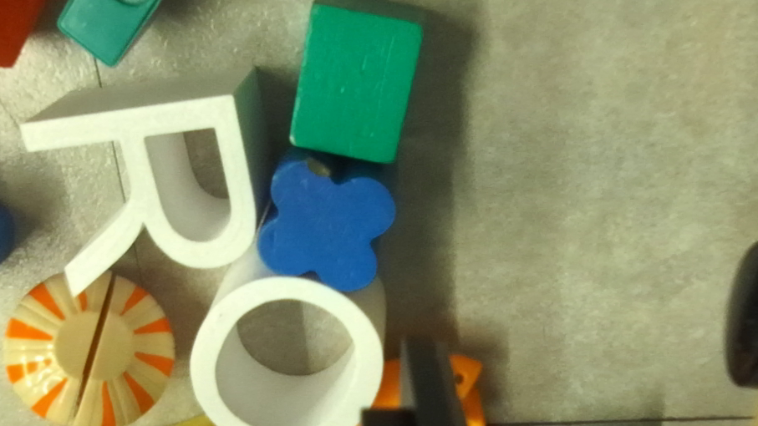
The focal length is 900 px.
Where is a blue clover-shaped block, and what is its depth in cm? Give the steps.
Location: (333, 218)
Edge pixels: (315, 273), (342, 159)
Span in pixels = √((342 − 315)² + (273 − 159)²) = 117 px
Physical span ≈ 3.5 cm
Depth = focal length × physical span ÷ span in pixels = 900 × 3.5 ÷ 117 = 26.9 cm
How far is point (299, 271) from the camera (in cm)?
27.1
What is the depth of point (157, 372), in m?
0.30
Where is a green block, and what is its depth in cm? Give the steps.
Location: (365, 33)
Edge pixels: (302, 65), (410, 88)
Span in pixels = √((410 − 302)² + (88 − 65)²) = 110 px
Physical span ≈ 3.1 cm
Depth = focal length × physical span ÷ span in pixels = 900 × 3.1 ÷ 110 = 25.4 cm
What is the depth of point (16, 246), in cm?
32.1
